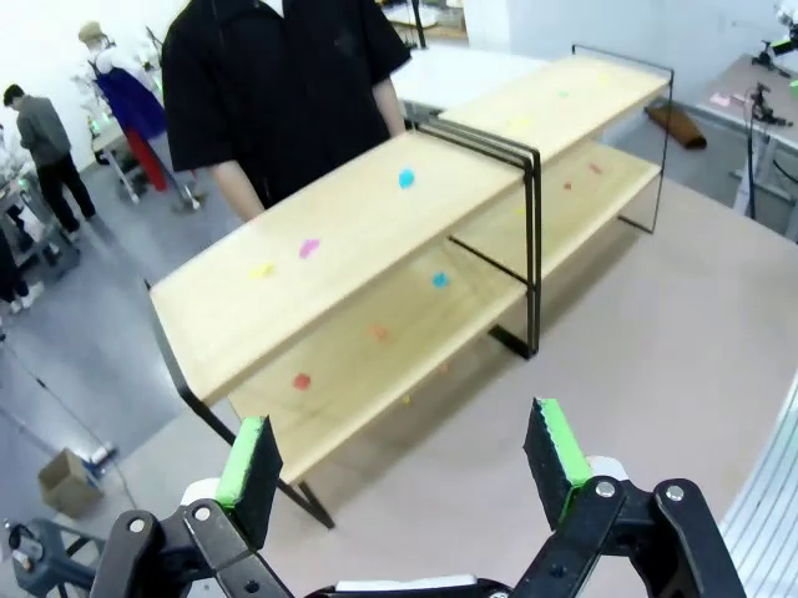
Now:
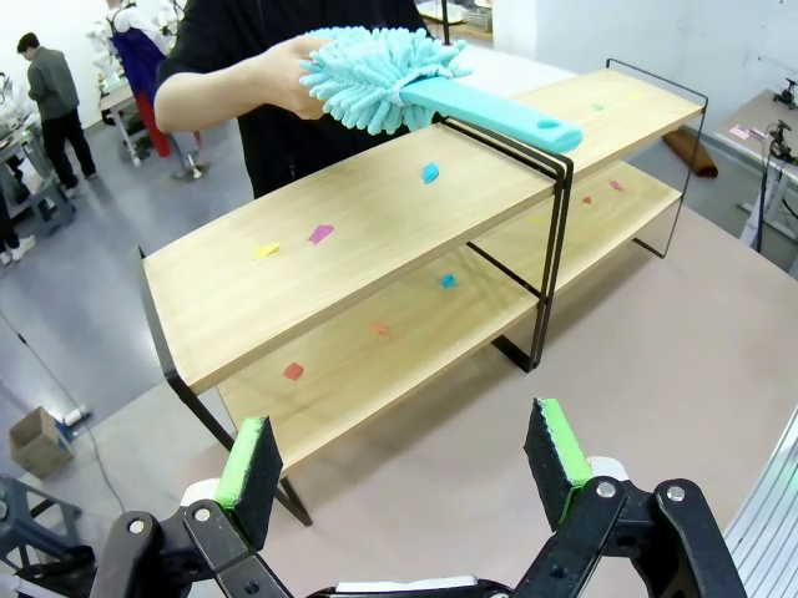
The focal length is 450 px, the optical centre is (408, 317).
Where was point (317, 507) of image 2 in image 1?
[337, 510]
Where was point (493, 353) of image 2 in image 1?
[493, 344]
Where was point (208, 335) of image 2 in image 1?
[214, 352]
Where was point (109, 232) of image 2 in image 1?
[115, 271]
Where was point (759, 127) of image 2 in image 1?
[739, 92]
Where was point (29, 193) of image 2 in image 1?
[32, 241]
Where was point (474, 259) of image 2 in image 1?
[463, 256]
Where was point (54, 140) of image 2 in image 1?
[51, 186]
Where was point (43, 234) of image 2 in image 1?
[50, 280]
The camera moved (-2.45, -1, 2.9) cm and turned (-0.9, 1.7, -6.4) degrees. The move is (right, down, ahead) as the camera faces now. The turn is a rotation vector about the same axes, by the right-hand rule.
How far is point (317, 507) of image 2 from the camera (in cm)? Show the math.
Match in image 1: (337, 510)
Lens distortion: too large to triangulate
Depth by eye ~ 57.1 cm
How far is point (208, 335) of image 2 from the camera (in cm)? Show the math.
Match in image 1: (214, 352)
Lens distortion: too large to triangulate
Depth by eye ~ 35.4 cm
